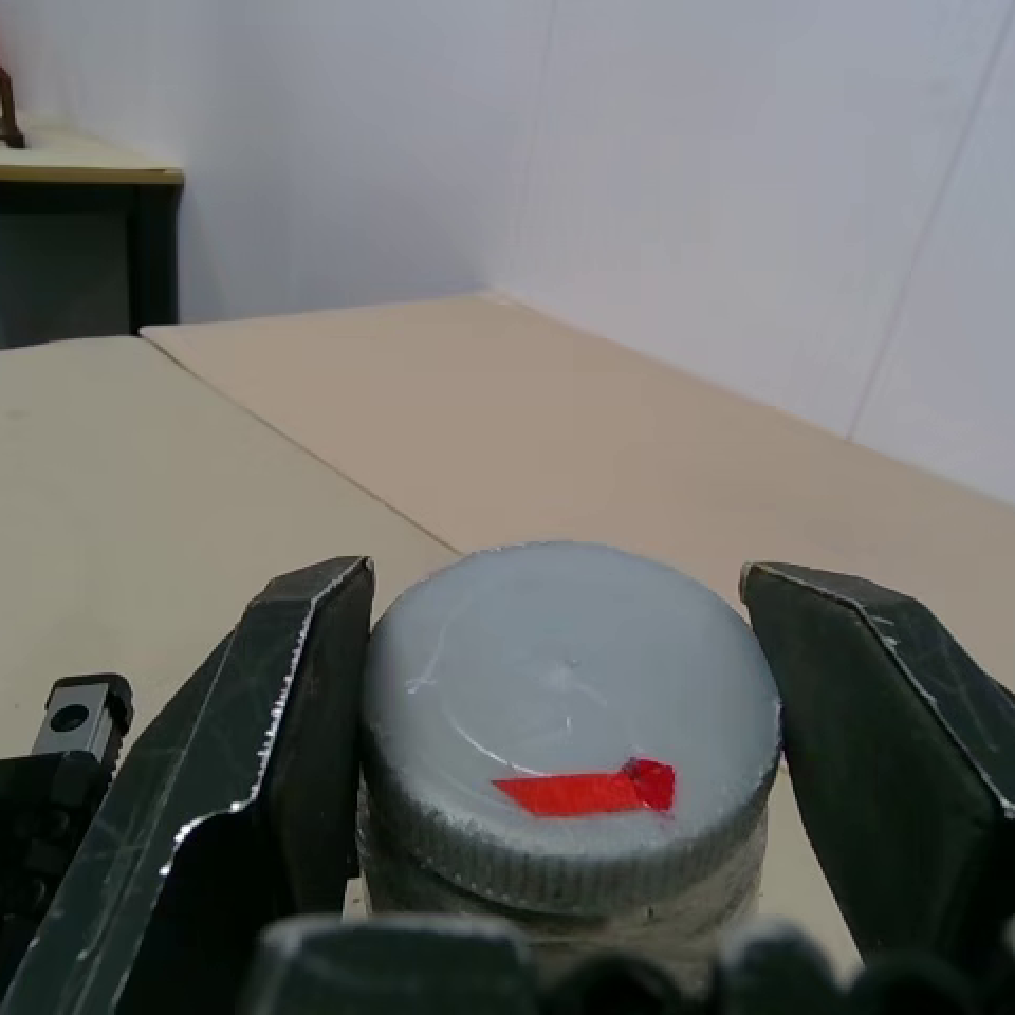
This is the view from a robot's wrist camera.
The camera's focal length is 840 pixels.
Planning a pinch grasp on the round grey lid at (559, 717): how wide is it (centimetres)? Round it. It measures about 4 cm.
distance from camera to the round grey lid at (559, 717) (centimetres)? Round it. Its depth is about 8 cm.
